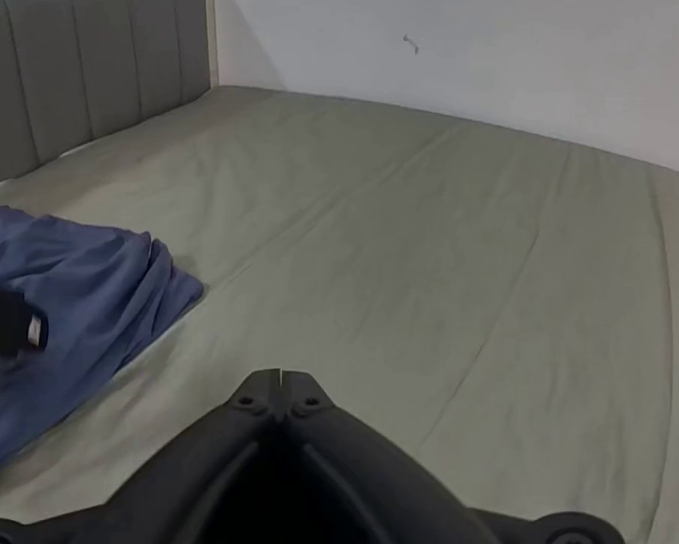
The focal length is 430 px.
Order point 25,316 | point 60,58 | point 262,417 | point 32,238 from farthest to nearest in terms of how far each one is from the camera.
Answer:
1. point 60,58
2. point 32,238
3. point 25,316
4. point 262,417

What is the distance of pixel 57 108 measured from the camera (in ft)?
2.19

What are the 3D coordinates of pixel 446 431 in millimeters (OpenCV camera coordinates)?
(91, 135, 342)

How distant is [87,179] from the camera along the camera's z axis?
629 mm

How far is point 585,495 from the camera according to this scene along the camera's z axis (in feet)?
0.95

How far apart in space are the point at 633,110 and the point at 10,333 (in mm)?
1203

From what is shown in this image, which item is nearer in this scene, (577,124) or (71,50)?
(71,50)

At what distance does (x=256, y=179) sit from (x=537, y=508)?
0.58 m

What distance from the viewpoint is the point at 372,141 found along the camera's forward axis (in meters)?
0.82

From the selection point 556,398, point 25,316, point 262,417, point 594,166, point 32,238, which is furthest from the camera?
point 594,166

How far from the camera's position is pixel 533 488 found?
0.983ft

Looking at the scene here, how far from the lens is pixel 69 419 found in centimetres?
30.2

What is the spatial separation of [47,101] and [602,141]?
1257 mm

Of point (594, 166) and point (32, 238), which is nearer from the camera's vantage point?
point (32, 238)

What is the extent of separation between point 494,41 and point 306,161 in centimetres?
57.0

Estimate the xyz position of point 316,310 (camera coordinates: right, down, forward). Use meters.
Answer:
(-0.023, 0.041, 0.443)

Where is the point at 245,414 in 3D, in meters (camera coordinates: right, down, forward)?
(-0.020, 0.032, 0.090)

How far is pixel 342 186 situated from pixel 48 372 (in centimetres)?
49.2

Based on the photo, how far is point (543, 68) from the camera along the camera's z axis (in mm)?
867

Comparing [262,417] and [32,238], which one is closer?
[262,417]

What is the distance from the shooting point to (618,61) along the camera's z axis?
790 mm

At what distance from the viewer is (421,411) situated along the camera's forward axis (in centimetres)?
35.7

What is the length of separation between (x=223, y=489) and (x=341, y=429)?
1.06 inches
